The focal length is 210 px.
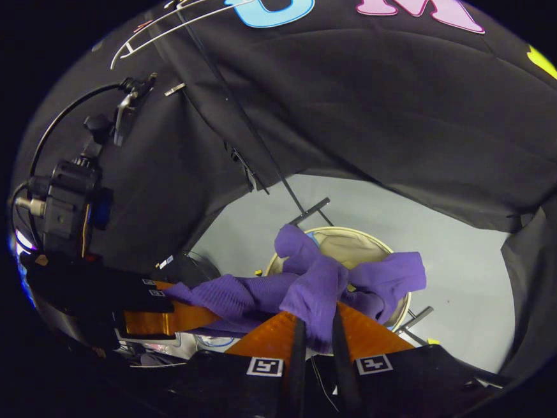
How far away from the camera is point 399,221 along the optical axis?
778 millimetres

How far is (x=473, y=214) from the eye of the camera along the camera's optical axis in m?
0.599

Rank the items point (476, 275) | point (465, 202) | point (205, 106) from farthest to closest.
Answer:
point (205, 106) > point (465, 202) > point (476, 275)

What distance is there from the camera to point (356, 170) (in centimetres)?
91.1

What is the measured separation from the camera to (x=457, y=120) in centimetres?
37.9

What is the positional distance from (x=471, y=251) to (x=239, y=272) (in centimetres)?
109.3

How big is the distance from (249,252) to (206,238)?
376 millimetres

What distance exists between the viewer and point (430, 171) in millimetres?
628

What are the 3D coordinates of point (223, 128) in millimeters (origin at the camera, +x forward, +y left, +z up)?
(990, 307, 481)

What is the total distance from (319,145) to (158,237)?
108.9 cm

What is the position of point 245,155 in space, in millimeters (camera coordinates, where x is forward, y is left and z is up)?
(1152, 201, 353)

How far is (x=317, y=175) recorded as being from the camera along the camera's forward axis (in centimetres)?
108.5

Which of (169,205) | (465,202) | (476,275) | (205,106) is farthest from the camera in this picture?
(169,205)

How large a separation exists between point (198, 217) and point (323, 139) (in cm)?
91.1

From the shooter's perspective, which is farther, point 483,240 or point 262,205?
point 262,205

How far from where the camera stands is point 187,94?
0.797m

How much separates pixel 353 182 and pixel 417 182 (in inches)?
13.37

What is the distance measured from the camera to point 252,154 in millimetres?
1139

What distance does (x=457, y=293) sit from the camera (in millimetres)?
481

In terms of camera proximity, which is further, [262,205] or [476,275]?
[262,205]

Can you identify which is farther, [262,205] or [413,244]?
[262,205]

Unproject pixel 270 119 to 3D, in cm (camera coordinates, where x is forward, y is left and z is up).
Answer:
(82.0, 4.7, 44.5)

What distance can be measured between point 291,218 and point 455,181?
2.604 ft
